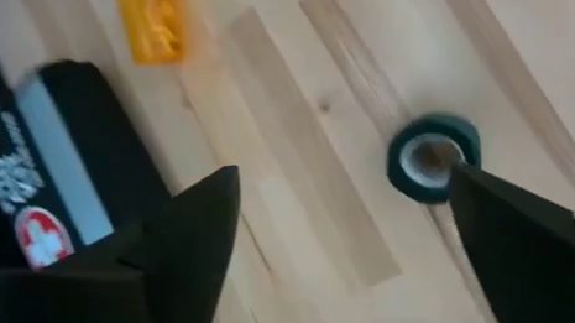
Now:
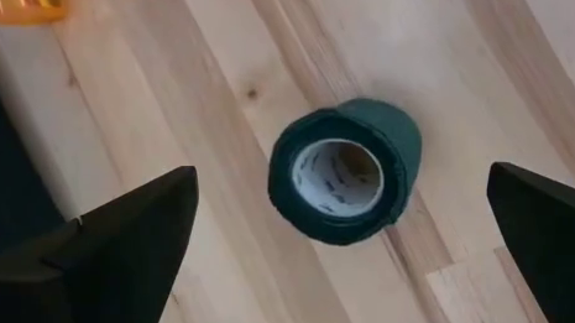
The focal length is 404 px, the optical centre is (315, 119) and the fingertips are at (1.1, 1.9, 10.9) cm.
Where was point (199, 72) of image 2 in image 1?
[285, 94]
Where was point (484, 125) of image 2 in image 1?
[488, 123]
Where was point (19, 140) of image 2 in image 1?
[146, 147]
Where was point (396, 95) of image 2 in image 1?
[427, 105]
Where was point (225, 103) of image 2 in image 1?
[305, 115]
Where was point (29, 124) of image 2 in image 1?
[151, 136]
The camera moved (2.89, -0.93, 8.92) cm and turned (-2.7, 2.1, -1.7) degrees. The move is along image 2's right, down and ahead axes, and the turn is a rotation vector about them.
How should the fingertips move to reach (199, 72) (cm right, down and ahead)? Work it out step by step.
Same point in image 1: (285, 94)
Lens distortion: small
With the camera's turn undone = (285, 94) rotated by (2.7, -2.1, 1.7) degrees = (271, 74)
Shift in x = 271 - 199 = 72 px
Pixels from centre = 271 - 315 = -44 px
Depth = (focal length * move right - pixels from centre * move ahead) / shift = (404 * 2.89 - (-44) * 8.92) / 72 = (1167.56 - (-392.48)) / 72 = 1560.04 / 72 = 21.7 cm
Right of the camera = (x - centre x) * depth / focal length = (199 - 315) * 21.7 / 404 = -6.2 cm
Down from the camera = (y - centre y) * depth / focal length = (72 - 119) * 21.7 / 404 = -2.5 cm
From the fingertips = (right, down, depth) - fingertips = (-6.2, -2.5, 21.7) - (1.1, 1.9, 10.9) = (-7.3, -4.4, 10.8) cm
If I closed now, would that point be between the fingertips? no
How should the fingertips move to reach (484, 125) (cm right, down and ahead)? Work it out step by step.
Same point in image 1: (488, 123)
Lens distortion: small
With the camera's turn undone = (488, 123) rotated by (2.7, -2.1, 1.7) degrees = (471, 109)
Shift in y = 109 - 125 = -16 px
Pixels from centre = 109 - 119 = -10 px
Depth = (focal length * move down - pixels from centre * move ahead) / shift = (404 * (-0.93) - (-10) * 8.92) / (-16) = (-375.72 - (-89.2)) / (-16) = -286.52 / (-16) = 17.9 cm
Right of the camera = (x - centre x) * depth / focal length = (484 - 315) * 17.9 / 404 = 7.5 cm
Down from the camera = (y - centre y) * depth / focal length = (125 - 119) * 17.9 / 404 = 0.3 cm
From the fingertips = (right, down, depth) - fingertips = (7.5, 0.3, 17.9) - (1.1, 1.9, 10.9) = (6.4, -1.6, 7.0) cm
If I closed now, would that point be between the fingertips? no
